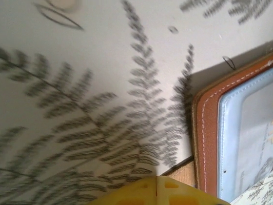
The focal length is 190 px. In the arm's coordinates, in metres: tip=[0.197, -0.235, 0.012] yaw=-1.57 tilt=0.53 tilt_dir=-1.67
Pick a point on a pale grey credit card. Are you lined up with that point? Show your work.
Pale grey credit card: at (267, 139)
Where the gripper would land: (154, 182)
Gap right in the image ~ 0.081 m
Gap up in the image ~ 0.001 m
Image right, in the arm's axes = (cos(yaw), sin(yaw)) = (cos(-1.57), sin(-1.57)) = (0.001, -1.000)
Image up, in the arm's axes = (-sin(yaw), cos(yaw)) = (1.000, 0.001)
Move = gap right * image right + gap up * image up = 0.081 * (0.001, -1.000) + 0.001 * (1.000, 0.001) = (0.001, -0.081) m
New position = tip + move = (0.197, -0.235) + (0.001, -0.081) = (0.198, -0.316) m
Distance to move = sqrt(0.001**2 + (-0.081)**2) = 0.081 m
Lined up (within 0.02 m)? 0.081 >= 0.02, so no
